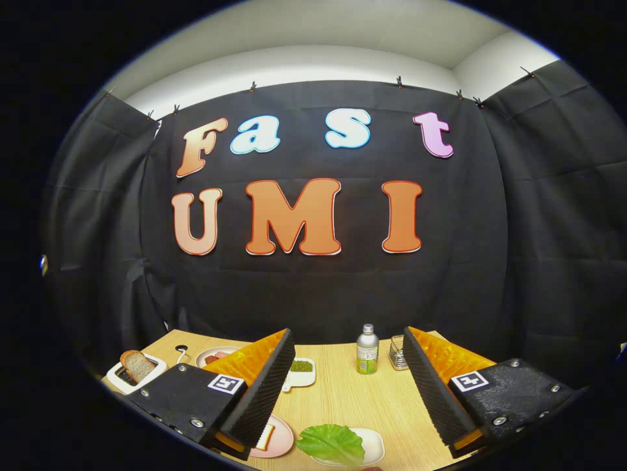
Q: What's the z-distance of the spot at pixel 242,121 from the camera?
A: 81.7cm
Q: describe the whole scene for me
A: A wide fisheye view shows two black and orange gripper jaws reaching over a light wooden surface set with food items and dishes. Behind it hangs a black curtain with big colourful letters on it, and a pale wall and ceiling show above.
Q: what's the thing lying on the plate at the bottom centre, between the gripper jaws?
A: It's a green leaf that looks like lettuce.
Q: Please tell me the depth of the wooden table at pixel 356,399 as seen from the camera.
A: 37.6cm
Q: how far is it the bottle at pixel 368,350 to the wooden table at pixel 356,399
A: 16.2cm
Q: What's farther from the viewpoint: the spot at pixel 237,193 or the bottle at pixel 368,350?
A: The spot at pixel 237,193
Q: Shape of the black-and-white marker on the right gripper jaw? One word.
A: Square
